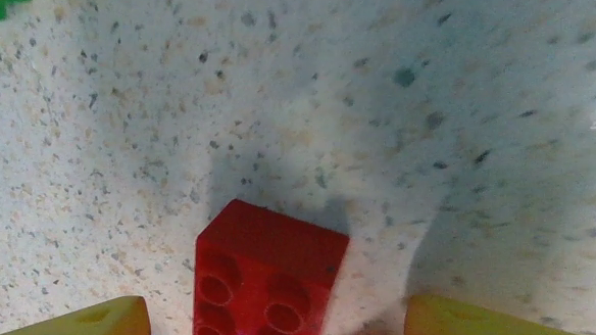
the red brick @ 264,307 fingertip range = 0.4 cm
